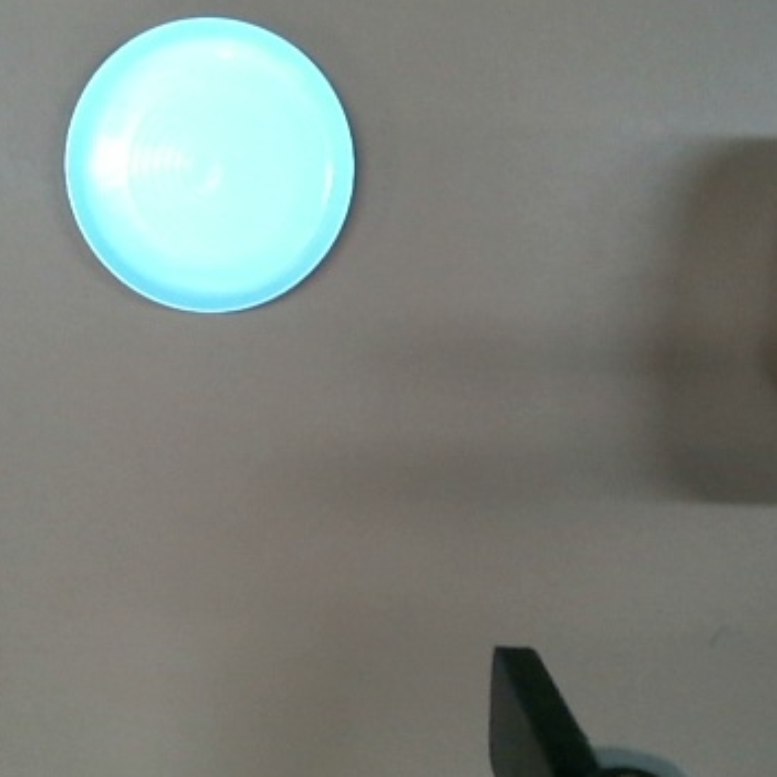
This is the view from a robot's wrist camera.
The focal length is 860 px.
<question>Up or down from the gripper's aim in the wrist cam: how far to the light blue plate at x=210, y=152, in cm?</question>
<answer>That's 17.1 centimetres up, gripper frame.</answer>
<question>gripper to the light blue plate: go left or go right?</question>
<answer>It's left for the light blue plate.</answer>
